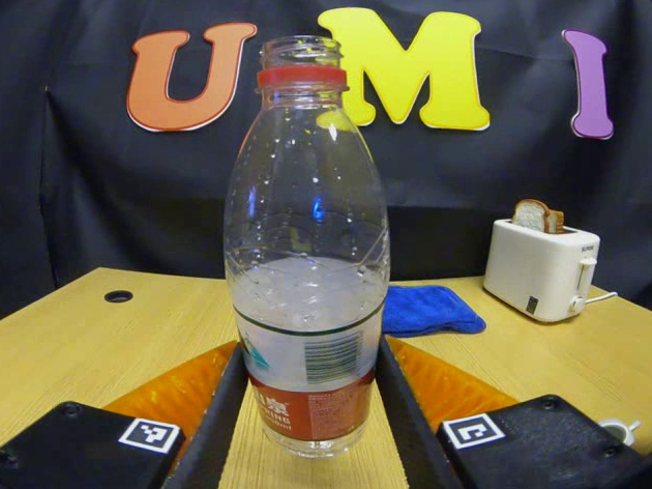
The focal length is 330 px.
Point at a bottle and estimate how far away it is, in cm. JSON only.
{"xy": [304, 200], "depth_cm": 9.6}
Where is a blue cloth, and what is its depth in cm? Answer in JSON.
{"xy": [424, 307], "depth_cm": 44.6}
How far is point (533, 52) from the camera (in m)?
0.503
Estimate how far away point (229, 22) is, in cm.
59.6
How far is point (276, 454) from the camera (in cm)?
19.7
